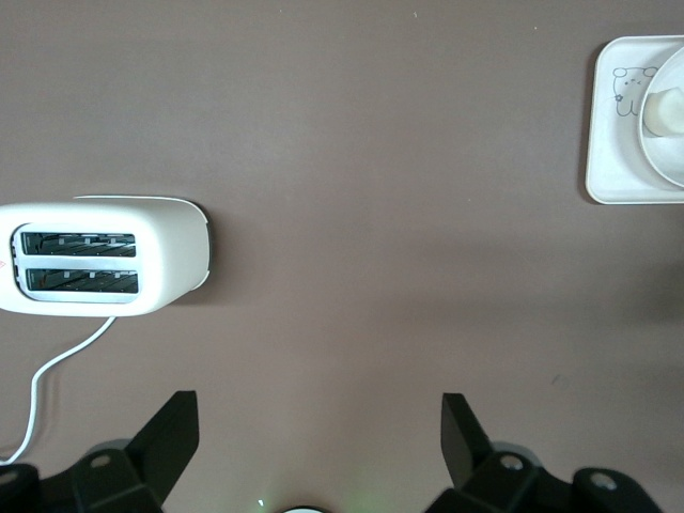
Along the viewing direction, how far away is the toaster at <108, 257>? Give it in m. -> 0.466
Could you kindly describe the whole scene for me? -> A white two-slot toaster with a white cord sits at the left of a plain greyish-brown surface. At the upper right is a white tray with an animal drawing, holding a white round dish with a pale object in it. Two black gripper fingers reach in from the bottom edge.
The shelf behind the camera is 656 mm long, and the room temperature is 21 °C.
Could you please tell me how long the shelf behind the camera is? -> The shelf behind the camera is 656 mm long.
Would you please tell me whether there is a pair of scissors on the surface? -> No, there are no scissors in view.
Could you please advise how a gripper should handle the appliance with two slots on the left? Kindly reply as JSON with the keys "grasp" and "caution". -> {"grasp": "Hold it gently by the outer sides of its body, keeping out of the slots", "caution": "Make sure it is unplugged and cool, and avoid pulling on the cord"}
